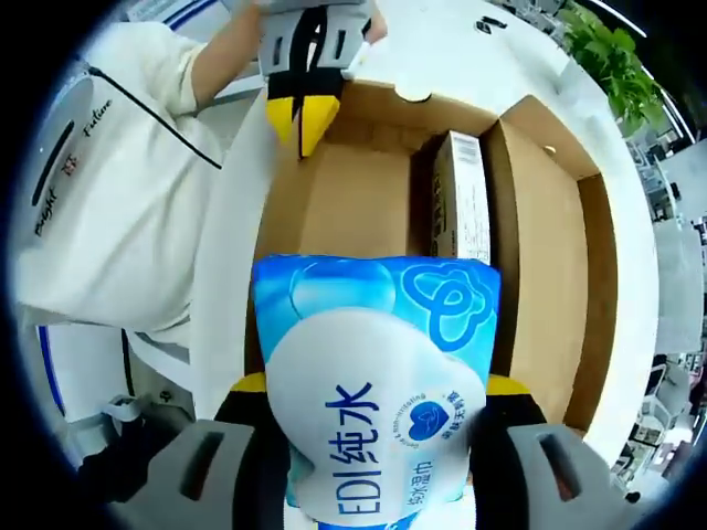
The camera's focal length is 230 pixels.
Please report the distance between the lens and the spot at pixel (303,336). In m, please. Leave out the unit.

0.064

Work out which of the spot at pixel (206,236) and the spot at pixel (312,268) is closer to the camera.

spot at pixel (312,268)

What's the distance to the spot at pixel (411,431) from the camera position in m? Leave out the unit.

0.062

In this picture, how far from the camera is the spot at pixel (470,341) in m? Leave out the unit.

0.073

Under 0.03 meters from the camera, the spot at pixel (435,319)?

no

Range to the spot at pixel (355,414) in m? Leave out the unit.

0.060

